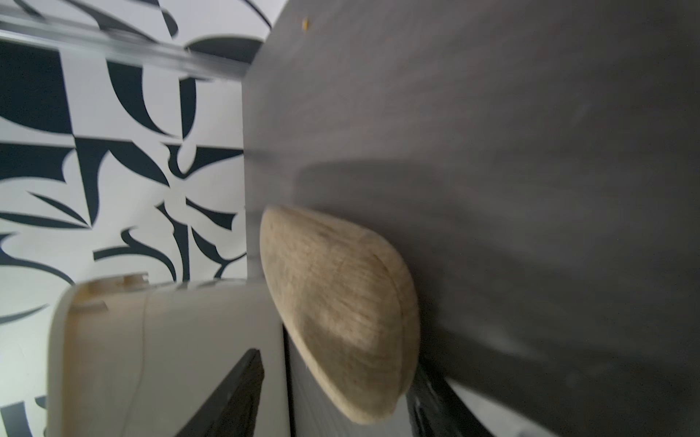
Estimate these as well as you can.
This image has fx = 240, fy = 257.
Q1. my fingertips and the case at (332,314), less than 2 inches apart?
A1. Yep.

